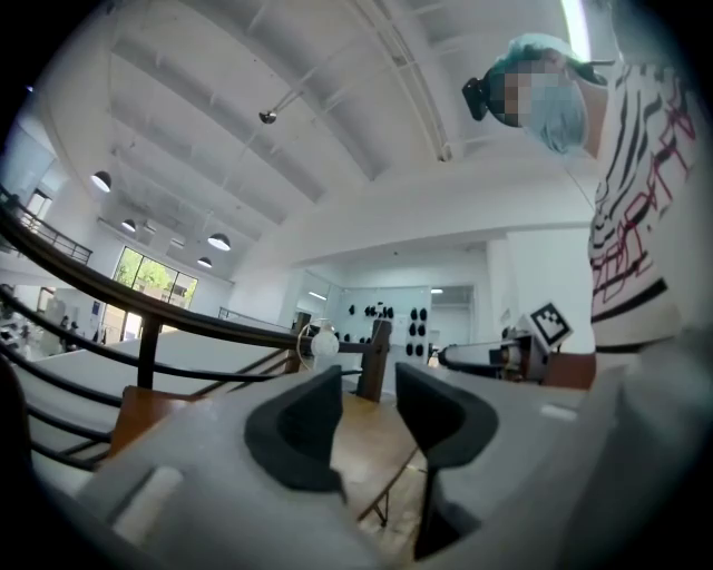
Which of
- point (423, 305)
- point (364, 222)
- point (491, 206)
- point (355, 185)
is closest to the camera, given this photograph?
point (491, 206)

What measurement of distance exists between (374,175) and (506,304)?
9.718 ft

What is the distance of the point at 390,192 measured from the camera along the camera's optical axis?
2.413 meters

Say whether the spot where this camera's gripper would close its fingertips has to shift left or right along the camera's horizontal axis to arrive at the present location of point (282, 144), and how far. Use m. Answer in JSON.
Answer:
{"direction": "left", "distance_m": 1.509}

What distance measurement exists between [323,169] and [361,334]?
396.3 centimetres

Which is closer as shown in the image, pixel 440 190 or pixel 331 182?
pixel 440 190

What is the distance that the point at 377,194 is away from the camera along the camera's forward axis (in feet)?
8.434

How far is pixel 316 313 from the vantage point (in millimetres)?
4564

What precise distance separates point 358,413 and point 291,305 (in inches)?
131.69

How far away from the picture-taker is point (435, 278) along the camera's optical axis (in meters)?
3.703

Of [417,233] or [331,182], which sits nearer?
[417,233]

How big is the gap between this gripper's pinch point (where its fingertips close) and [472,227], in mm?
1900

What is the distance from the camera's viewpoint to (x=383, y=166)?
268.6 cm

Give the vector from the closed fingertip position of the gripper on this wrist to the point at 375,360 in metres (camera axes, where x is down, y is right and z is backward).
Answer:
(0.742, 0.126, -1.549)

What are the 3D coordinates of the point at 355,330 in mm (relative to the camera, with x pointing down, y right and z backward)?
(1253, -193, -4451)

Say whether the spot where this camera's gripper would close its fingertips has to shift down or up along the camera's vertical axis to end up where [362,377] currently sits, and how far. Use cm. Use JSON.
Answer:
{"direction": "down", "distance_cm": 84.1}

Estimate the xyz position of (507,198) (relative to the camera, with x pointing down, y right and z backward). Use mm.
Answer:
(-922, 1555, -1365)

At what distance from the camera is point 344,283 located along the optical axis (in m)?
5.094

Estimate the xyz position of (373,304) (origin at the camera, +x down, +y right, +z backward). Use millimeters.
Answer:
(547, 284, -4425)

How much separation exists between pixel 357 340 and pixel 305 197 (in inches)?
150.42

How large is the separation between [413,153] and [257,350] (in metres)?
3.855

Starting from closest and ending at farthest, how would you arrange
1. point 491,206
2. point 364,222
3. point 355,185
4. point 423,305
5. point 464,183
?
point 491,206
point 464,183
point 364,222
point 355,185
point 423,305

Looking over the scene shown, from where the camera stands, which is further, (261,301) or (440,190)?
(261,301)

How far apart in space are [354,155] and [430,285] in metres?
3.056

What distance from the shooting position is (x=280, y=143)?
2394 millimetres

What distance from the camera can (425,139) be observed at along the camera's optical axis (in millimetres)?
2025

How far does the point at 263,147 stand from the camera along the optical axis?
2.453 meters
